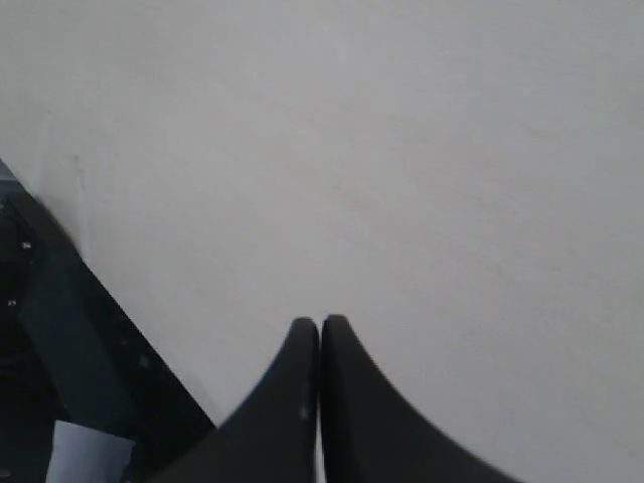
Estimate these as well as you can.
### Could you estimate how far the surface at (340, 253) is from the camera? Give it in inches. Just the number.
12.3

### What's the depth to the surface at (345, 48)? Give it in inches. Just the number.
12.2

### Of the two, the surface at (281, 87) and the surface at (90, 74), which is closest to the camera?
surface at (281, 87)

### The surface at (57, 95) further away than the surface at (416, 278)?
yes

